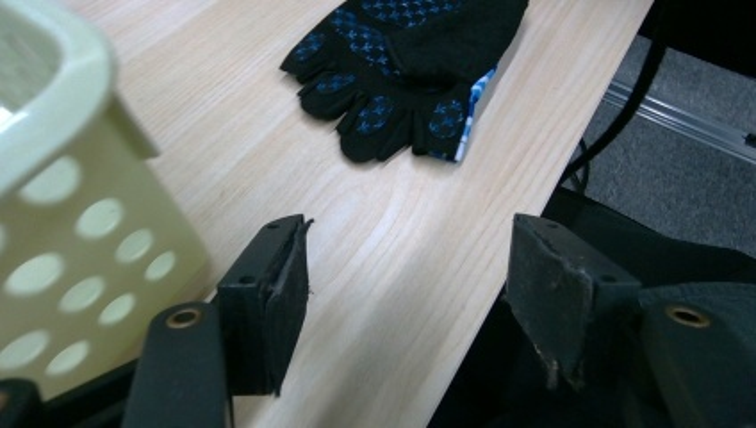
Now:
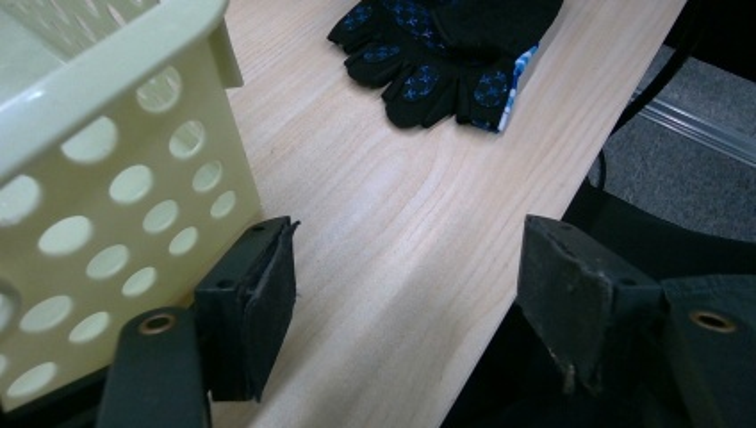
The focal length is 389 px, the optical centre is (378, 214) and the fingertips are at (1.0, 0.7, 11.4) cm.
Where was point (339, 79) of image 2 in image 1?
[292, 112]
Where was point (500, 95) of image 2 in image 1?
[455, 125]
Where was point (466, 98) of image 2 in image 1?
[421, 130]
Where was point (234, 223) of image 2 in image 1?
[176, 281]
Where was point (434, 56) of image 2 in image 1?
[389, 84]
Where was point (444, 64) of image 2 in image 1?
[399, 92]
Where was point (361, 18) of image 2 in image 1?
[313, 47]
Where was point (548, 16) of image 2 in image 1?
[505, 37]
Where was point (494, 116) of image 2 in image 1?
[450, 148]
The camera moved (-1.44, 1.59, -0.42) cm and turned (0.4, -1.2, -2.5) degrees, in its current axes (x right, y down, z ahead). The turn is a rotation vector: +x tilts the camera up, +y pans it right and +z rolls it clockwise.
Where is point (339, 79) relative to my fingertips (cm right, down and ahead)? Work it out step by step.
Match in image 1: (292, 112)
Lens distortion: small
Without the rotation = (292, 112) rotated by (-0.4, 1.2, 2.5) degrees = (305, 112)
Parallax in x = 305 - 339 = -34 px
Pixels from centre = 305 - 378 = -73 px
Depth = (focal length * move right - pixels from centre * move ahead) / parallax = (389 * (-1.44) - (-73) * (-0.42)) / (-34) = (-560.16 - 30.66) / (-34) = -590.82 / (-34) = 17.4 cm
Right of the camera = (x - centre x) * depth / focal length = (339 - 378) * 17.4 / 389 = -1.7 cm
Down from the camera = (y - centre y) * depth / focal length = (79 - 214) * 17.4 / 389 = -6.0 cm
Offset = (right, down, depth) - fingertips = (-1.7, -6.0, 17.4) - (1.0, 0.7, 11.4) = (-2.7, -6.7, 6.0) cm
Between the fingers? no
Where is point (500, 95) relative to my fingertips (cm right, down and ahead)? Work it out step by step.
Match in image 1: (455, 125)
Lens distortion: small
Without the rotation = (455, 125) rotated by (-0.4, 1.2, 2.5) degrees = (467, 131)
Parallax in y = 131 - 95 = 36 px
Pixels from centre = 131 - 214 = -83 px
Depth = (focal length * move down - pixels from centre * move ahead) / parallax = (389 * 1.59 - (-83) * (-0.42)) / 36 = (618.51 - 34.86) / 36 = 583.65 / 36 = 16.2 cm
Right of the camera = (x - centre x) * depth / focal length = (500 - 378) * 16.2 / 389 = 5.1 cm
Down from the camera = (y - centre y) * depth / focal length = (95 - 214) * 16.2 / 389 = -5.0 cm
Offset = (right, down, depth) - fingertips = (5.1, -5.0, 16.2) - (1.0, 0.7, 11.4) = (4.1, -5.7, 4.8) cm
Between the fingers? no
